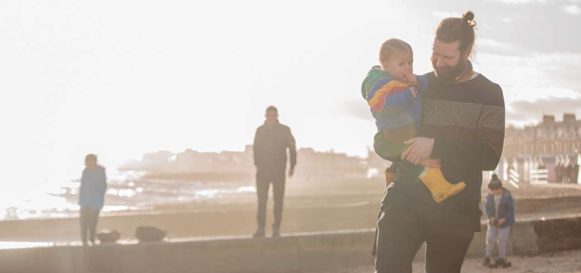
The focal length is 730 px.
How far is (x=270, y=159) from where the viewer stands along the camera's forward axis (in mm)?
11492

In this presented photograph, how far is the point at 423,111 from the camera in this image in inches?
143

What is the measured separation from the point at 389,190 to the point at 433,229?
0.29 metres

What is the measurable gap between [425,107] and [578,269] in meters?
6.97

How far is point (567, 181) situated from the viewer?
4643 cm

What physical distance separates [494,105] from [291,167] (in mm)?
7700

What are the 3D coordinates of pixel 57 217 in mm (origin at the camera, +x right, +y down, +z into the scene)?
(-11257, 3920, 35680)

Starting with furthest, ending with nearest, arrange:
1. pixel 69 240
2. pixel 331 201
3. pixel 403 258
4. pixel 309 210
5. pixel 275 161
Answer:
pixel 331 201, pixel 309 210, pixel 69 240, pixel 275 161, pixel 403 258

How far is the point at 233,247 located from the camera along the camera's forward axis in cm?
1157

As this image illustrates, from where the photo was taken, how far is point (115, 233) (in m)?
14.5

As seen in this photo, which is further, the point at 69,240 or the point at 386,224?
the point at 69,240

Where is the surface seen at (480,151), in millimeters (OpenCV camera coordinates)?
(933, 74, 3577)

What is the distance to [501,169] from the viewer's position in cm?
7791

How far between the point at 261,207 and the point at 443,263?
825 cm

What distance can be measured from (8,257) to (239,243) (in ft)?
12.6

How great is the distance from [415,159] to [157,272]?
8.82m

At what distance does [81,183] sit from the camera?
13.9 m

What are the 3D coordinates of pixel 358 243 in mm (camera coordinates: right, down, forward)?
(1084, 1713, 11685)

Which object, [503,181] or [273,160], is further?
[503,181]

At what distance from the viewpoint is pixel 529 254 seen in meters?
11.8

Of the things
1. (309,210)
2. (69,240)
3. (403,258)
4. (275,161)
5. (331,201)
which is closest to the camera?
(403,258)

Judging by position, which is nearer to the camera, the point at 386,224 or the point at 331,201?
the point at 386,224

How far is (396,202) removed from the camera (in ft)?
11.7
